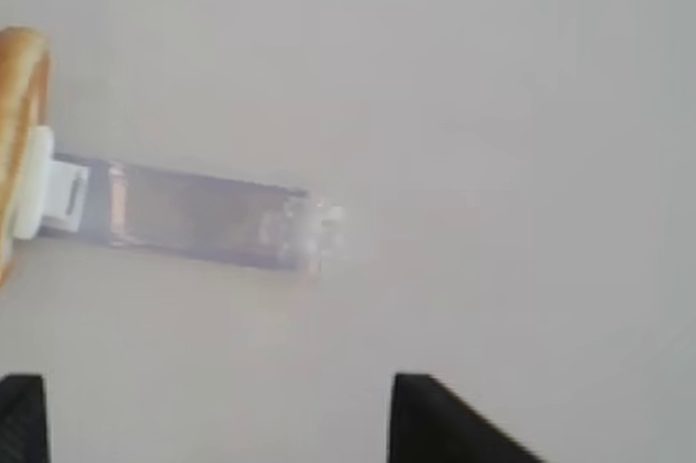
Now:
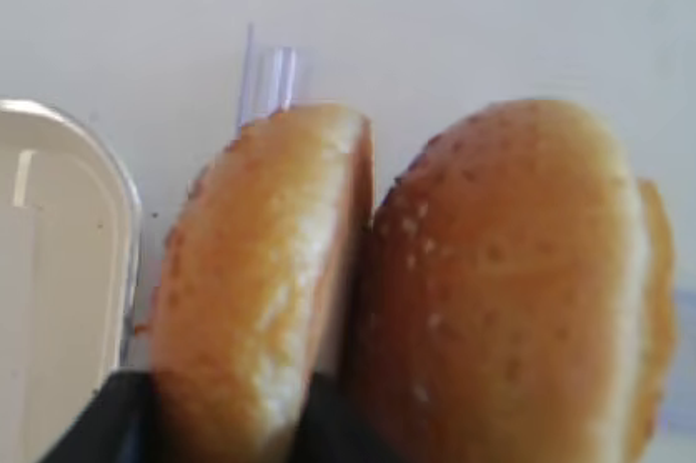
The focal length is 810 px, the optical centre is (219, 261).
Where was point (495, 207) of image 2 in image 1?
out of view
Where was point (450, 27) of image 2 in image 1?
[43, 6]
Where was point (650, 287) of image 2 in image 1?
[25, 96]
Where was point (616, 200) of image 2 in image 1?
[18, 60]
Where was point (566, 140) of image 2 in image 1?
[12, 38]
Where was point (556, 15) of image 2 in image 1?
[103, 3]
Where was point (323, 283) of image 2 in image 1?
out of view
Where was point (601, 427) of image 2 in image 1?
out of view
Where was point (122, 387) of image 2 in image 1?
on the gripper
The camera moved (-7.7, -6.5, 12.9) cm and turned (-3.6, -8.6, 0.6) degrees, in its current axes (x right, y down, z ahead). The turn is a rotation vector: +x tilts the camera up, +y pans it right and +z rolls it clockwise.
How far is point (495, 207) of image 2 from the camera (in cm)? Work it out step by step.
In image 1: out of view, so can't triangulate
Depth by eye ≈ 11.8 cm
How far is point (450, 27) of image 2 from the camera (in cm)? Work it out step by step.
In image 1: (43, 6)
Lens distortion: small
With the camera's turn undone = (43, 6) rotated by (3.6, 8.6, -0.6) degrees = (162, -44)
Parallax in x = 162 − 450 = -288 px
Pixels from centre = 162 − 219 = -57 px
Depth = (focal length × move right − pixels from centre × move ahead) ÷ parallax = (810 × (-7.7) − (-57) × 12.9) ÷ (-288) = (-6237 − (-735.3)) ÷ (-288) = -5501.7 ÷ (-288) = 19.1 cm
